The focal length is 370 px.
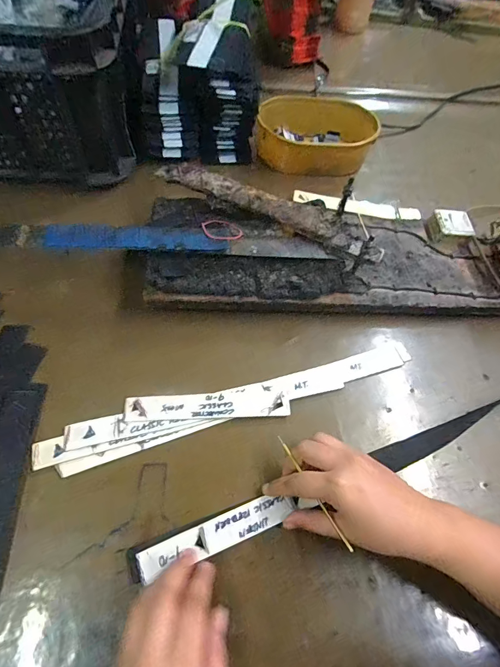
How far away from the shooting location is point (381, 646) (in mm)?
297

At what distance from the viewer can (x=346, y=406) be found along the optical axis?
1.312 feet

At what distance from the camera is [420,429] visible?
15.46 inches

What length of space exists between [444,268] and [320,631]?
0.42 metres

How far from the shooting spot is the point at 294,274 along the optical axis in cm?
43.7

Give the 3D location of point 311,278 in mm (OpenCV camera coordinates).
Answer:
(72, -65, 434)

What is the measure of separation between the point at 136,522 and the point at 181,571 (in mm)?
69

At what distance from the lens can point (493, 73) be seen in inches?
40.62

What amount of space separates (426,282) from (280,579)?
1.207 ft

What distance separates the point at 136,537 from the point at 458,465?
1.042ft

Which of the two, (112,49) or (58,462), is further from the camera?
(112,49)

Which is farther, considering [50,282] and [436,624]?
[50,282]

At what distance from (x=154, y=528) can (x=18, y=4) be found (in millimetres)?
592

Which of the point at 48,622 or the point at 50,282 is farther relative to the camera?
the point at 50,282

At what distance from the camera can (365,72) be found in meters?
1.16

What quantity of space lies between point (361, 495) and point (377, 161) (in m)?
0.60

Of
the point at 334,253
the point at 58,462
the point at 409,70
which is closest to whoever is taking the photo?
the point at 58,462

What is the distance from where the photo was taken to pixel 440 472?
0.37 meters

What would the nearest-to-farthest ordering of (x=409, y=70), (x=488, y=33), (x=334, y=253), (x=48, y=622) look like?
(x=48, y=622)
(x=334, y=253)
(x=488, y=33)
(x=409, y=70)

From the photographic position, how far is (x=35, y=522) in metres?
0.32

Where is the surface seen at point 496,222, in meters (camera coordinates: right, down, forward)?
(0.357, -0.161, 0.539)

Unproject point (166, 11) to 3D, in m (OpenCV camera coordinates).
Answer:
(-0.173, -0.671, 0.775)

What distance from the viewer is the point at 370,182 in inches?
24.20
